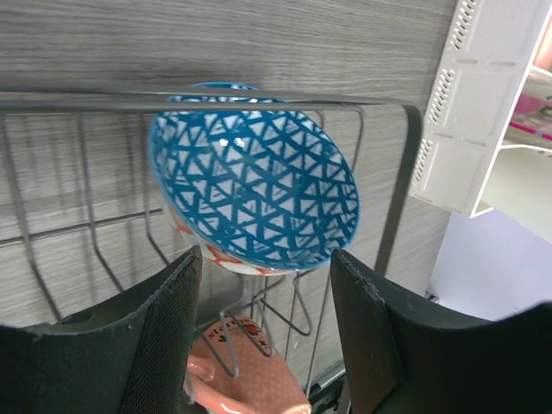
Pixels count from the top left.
Q1. in this photo, which way does the mug at (265, 388) have to slide to end up at the rack at (54, 103): right or left?
A1. left

Q2. which way does the bowl at (261, 185) need to move to get to the rack at (54, 103)? left or right?
A2. left

Q3. Tell me if the rack at (54, 103) is up or down from the mug at (265, 388) in this photo.
A3. up

Q4. Judging by the image, which way, down or up, should the rack at (54, 103) go to reach the bowl at (261, 185)?
A4. down

